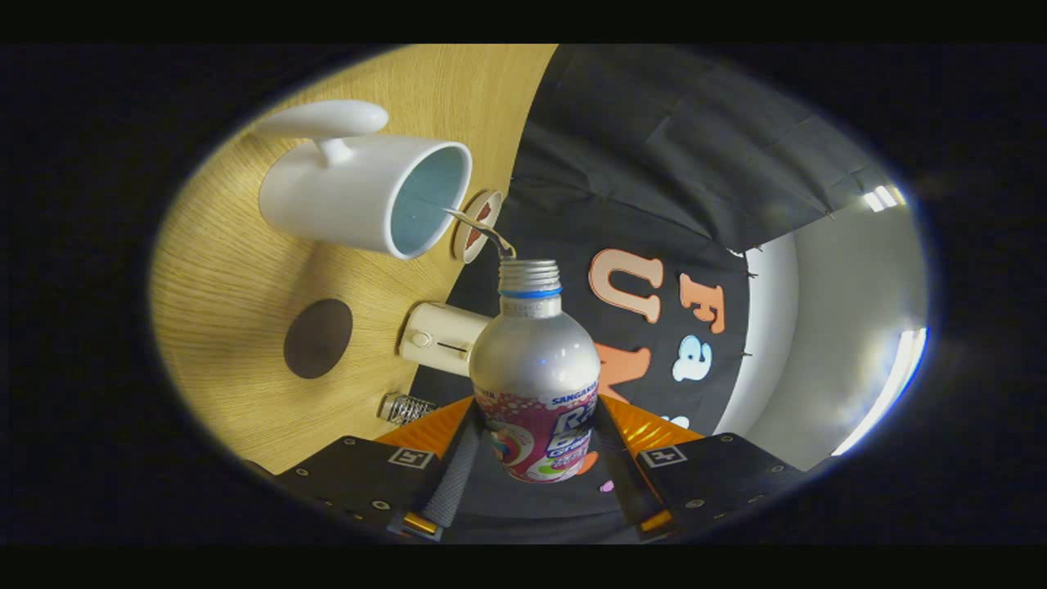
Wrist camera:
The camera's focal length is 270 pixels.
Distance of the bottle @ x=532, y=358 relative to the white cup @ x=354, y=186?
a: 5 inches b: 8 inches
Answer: a
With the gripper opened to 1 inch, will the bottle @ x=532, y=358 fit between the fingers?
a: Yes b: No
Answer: b
